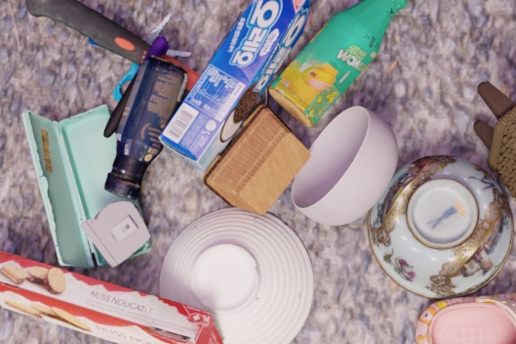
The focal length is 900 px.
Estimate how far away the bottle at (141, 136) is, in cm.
100.5
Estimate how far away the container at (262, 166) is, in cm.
99.4
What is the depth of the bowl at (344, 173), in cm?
96.2
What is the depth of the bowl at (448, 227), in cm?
94.4
